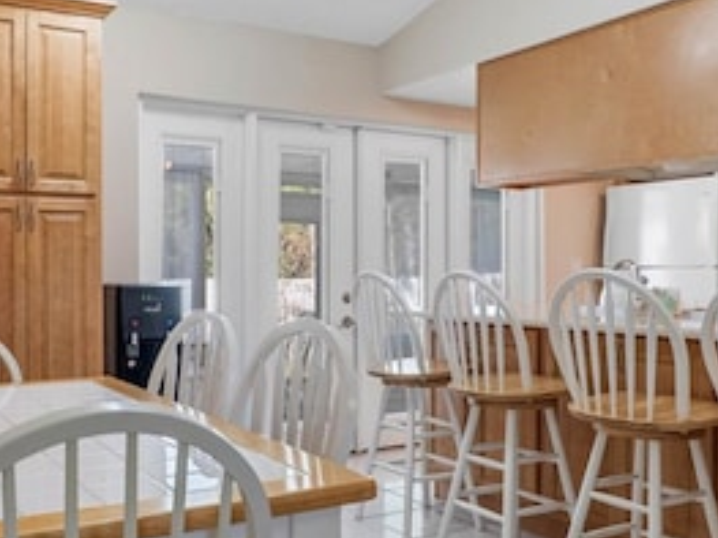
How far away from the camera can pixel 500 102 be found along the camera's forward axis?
415 cm

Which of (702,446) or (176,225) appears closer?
(702,446)

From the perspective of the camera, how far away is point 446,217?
5184 millimetres

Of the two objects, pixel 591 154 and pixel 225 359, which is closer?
pixel 225 359

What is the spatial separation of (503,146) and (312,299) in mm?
1325

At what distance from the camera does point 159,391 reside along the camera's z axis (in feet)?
8.30

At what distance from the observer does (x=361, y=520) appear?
11.9ft

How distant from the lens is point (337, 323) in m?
4.70

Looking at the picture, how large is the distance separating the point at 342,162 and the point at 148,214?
1183mm

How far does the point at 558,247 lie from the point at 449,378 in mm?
2317

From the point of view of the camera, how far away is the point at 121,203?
3.87 meters

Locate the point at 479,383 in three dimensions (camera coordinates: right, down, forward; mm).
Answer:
(425, 412, 3092)

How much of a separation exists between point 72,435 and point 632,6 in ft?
10.4

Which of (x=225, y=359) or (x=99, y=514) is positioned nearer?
(x=99, y=514)

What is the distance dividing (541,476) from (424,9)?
8.05ft

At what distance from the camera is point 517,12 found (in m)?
3.97

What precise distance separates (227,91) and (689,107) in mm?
2136

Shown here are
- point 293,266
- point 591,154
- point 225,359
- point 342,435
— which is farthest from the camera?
point 293,266

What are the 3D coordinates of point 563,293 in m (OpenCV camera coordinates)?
(0.62, 0.08, 2.66)

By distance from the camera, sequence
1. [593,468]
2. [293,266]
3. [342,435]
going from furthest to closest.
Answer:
1. [293,266]
2. [593,468]
3. [342,435]

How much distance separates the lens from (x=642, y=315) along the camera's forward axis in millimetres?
3046

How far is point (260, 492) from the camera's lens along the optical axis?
3.35 ft

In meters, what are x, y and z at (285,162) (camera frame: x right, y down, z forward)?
(-0.41, -0.58, 4.58)
